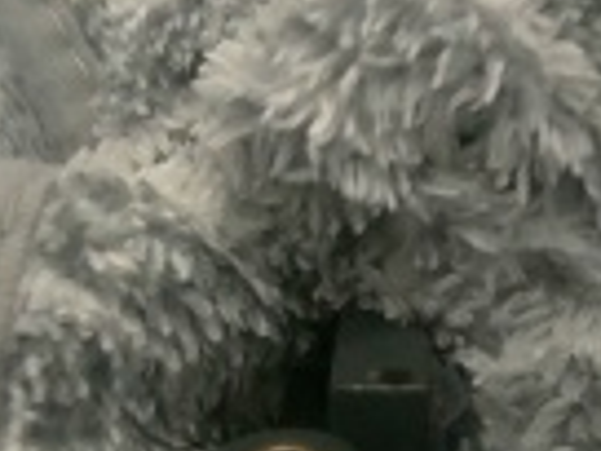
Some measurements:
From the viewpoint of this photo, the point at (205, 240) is 0.093 metres away.
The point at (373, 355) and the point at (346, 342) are 0.004 metres apart.
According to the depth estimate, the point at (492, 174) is 0.090 metres from the camera.
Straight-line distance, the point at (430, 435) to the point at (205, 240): 0.029 metres.
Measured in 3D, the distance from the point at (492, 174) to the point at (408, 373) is 0.021 metres.
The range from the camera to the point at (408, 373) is 0.083 metres.
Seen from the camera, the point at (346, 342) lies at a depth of 0.089 metres.
